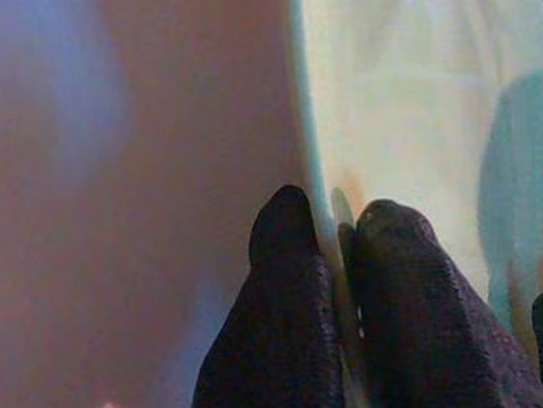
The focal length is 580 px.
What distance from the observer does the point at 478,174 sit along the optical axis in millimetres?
186

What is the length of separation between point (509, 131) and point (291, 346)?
178 millimetres

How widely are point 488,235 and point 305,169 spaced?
0.13m

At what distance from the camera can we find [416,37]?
0.507ft

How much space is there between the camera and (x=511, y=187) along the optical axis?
0.694 feet

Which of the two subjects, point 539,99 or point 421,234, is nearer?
point 421,234

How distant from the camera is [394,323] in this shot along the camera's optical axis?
0.07 meters

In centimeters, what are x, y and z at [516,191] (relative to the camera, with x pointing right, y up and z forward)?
(9.3, 0.4, 21.4)

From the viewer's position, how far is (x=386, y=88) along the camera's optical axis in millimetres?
137

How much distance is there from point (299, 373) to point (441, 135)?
0.12 metres

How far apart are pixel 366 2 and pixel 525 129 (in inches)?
4.79

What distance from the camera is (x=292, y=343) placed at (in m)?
0.06

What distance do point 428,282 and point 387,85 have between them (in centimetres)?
7.8

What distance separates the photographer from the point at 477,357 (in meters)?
0.06

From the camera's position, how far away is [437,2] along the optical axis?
0.17 m

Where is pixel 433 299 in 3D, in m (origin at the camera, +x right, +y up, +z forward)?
(0.019, -0.012, 0.069)

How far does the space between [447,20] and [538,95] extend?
0.08m

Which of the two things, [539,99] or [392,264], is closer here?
[392,264]

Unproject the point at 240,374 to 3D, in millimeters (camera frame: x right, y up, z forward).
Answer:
(-4, -19, 64)

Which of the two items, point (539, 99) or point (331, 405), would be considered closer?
point (331, 405)

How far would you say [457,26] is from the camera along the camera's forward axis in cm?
17.9
